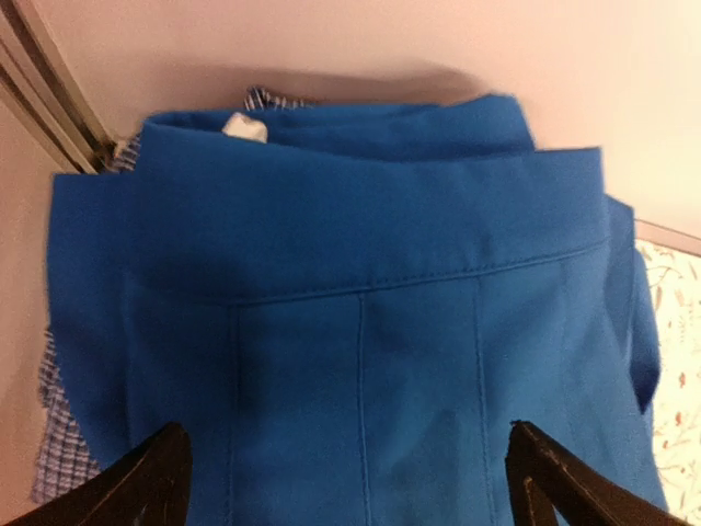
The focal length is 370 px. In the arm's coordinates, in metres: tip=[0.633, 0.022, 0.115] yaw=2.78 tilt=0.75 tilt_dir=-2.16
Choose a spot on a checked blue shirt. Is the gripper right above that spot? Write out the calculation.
Checked blue shirt: at (49, 438)
Spot straight below the gripper: (334, 431)
Error right in the picture ≈ -0.132 m
Error up in the picture ≈ -0.023 m
Picture right, in the arm's axes = (cos(yaw), sin(yaw)) = (cos(2.78), sin(2.78)) = (-0.935, 0.354)
Picture up, in the arm's axes = (-sin(yaw), cos(yaw)) = (-0.354, -0.935)
Move = error right × picture right + error up × picture up = -0.132 × (-0.935, 0.354) + (-0.023) × (-0.354, -0.935) = (0.132, -0.025) m
New position = tip + move = (0.633, 0.022) + (0.132, -0.025) = (0.765, -0.003) m
Distance to move = √(0.132² + (-0.025)²) = 0.134 m
Lined up (within 0.02 m)? 0.134 ≥ 0.02, so no
